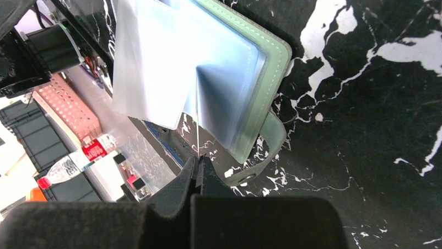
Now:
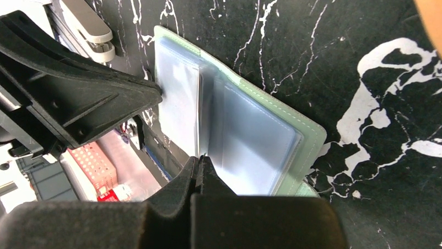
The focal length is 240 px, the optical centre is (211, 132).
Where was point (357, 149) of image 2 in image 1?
[321, 63]
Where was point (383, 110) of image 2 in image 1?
[351, 8]
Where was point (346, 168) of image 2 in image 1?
[309, 88]
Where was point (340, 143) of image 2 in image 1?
[304, 59]
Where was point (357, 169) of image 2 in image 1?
[321, 88]
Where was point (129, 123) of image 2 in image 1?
[99, 64]
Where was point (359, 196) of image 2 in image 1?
[321, 119]
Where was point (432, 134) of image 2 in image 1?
[401, 33]
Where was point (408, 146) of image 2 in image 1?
[374, 53]
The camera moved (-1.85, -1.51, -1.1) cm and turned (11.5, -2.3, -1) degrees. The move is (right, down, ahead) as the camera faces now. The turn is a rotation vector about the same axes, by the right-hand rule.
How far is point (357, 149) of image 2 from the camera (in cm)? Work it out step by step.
Same point in image 1: (321, 63)
Lens distortion: small
Corrected for the turn = (321, 63) rotated by (-11.5, 2.3, 1) degrees = (329, 114)
Parallax in y = 114 - 149 = -35 px
Pixels from centre = 114 - 132 = -18 px
Depth = (focal length * move down - pixels from centre * move ahead) / parallax = (240 * (-1.51) - (-18) * (-1.1)) / (-35) = (-362.4 - 19.8) / (-35) = -382.2 / (-35) = 10.9 cm
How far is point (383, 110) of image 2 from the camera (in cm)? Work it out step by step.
Same point in image 1: (351, 8)
Lens distortion: small
Corrected for the turn = (351, 8) rotated by (-11.5, 2.3, 1) degrees = (354, 64)
Parallax in y = 64 - 110 = -46 px
Pixels from centre = 64 - 132 = -68 px
Depth = (focal length * move down - pixels from centre * move ahead) / parallax = (240 * (-1.51) - (-68) * (-1.1)) / (-46) = (-362.4 - 74.8) / (-46) = -437.2 / (-46) = 9.5 cm
